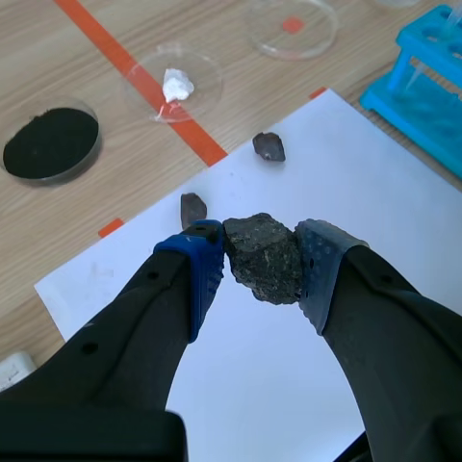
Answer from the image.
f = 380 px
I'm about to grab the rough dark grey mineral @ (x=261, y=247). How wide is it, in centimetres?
Roughly 2.5cm.
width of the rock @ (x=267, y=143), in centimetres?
I'd say 2.2cm.
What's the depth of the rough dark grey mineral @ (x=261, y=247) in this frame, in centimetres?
It's 13.0cm away.
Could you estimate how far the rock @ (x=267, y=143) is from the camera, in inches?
11.5in.
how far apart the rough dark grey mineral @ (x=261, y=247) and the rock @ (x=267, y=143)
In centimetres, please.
Just about 17.9cm.
